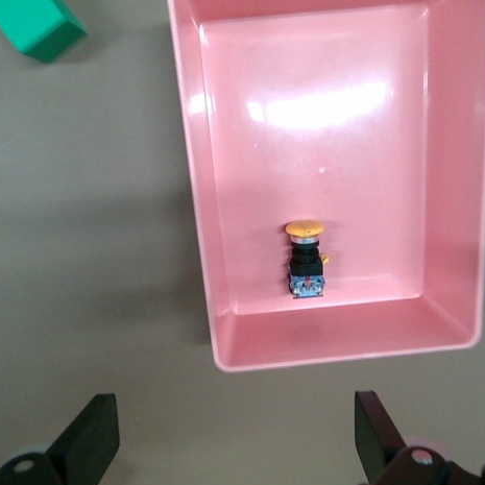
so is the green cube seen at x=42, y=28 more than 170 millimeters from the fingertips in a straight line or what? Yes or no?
Yes
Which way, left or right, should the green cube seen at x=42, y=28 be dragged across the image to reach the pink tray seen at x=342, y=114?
Right
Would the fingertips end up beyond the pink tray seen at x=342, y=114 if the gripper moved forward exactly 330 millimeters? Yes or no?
Yes
